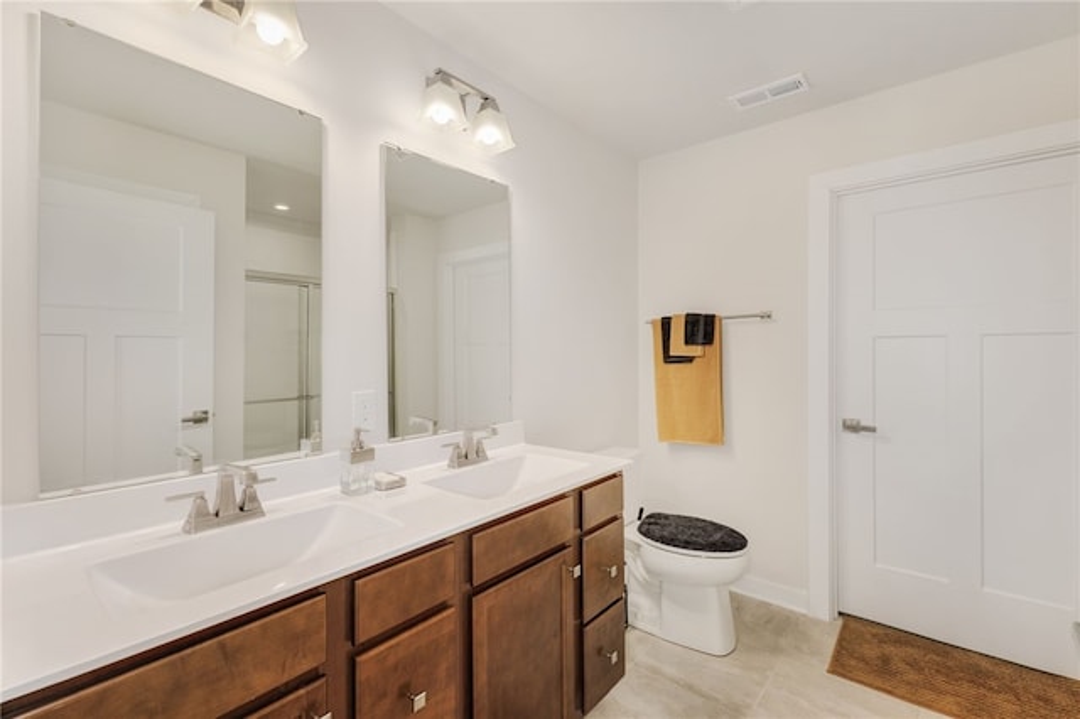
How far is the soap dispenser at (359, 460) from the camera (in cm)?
138.8
